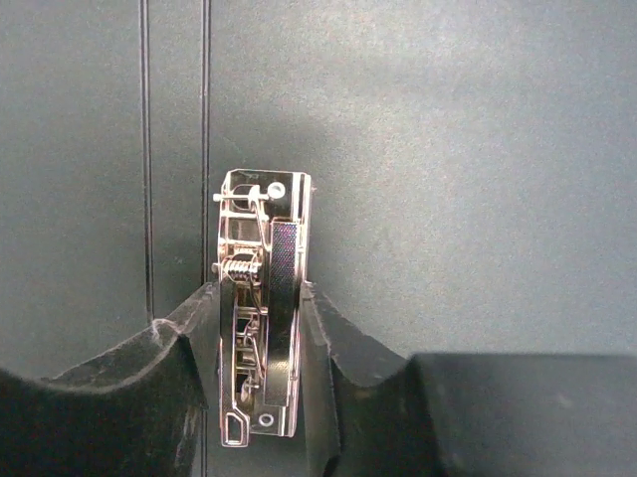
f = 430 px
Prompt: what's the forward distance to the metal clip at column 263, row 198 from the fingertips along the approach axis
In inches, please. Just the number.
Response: 0.6

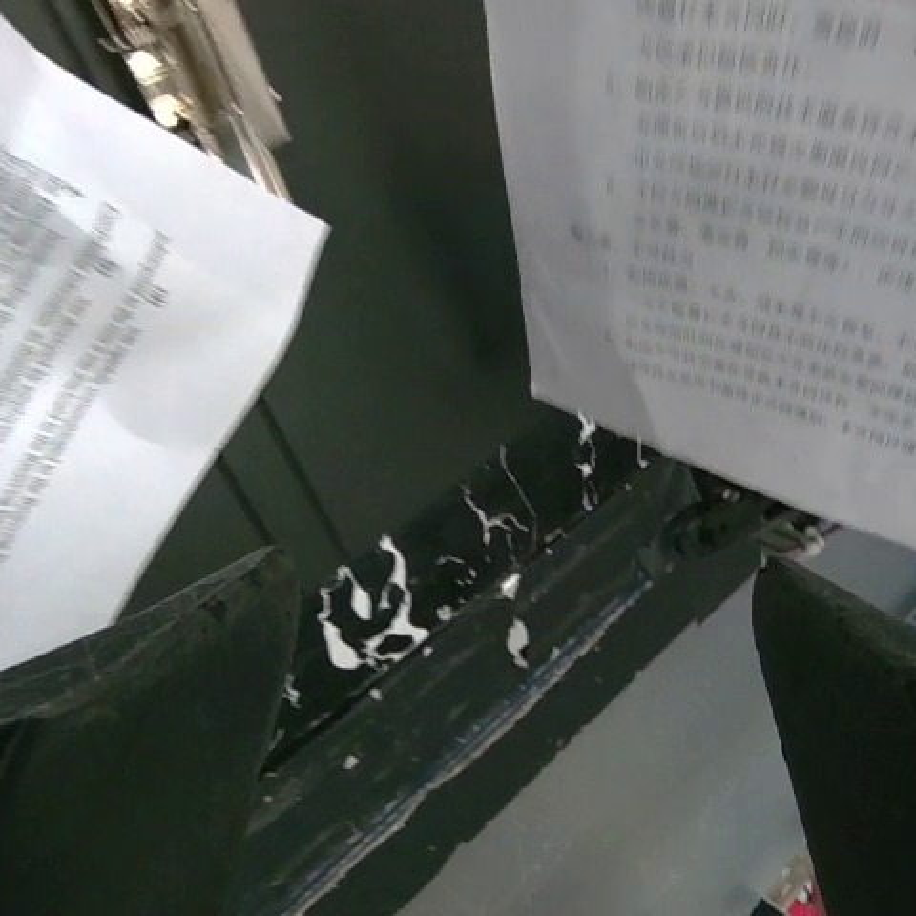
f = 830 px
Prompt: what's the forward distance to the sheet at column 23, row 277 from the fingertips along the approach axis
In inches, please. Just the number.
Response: 3.2

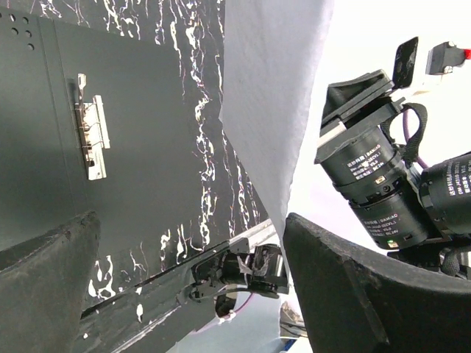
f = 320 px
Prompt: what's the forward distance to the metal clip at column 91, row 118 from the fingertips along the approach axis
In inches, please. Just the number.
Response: 9.5

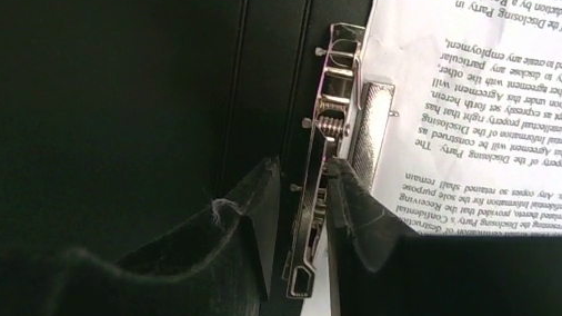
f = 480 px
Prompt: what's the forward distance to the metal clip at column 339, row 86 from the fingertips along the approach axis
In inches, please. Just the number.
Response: 1.0

